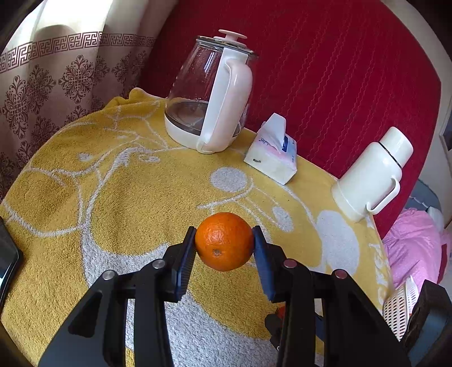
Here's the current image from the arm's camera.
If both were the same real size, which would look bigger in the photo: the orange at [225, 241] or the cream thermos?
the orange

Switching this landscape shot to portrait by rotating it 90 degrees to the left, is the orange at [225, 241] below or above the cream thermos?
below

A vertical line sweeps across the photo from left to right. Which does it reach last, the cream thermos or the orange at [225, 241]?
the cream thermos

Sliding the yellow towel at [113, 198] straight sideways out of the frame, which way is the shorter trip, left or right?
left

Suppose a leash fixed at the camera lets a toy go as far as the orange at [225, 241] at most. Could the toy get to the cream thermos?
no

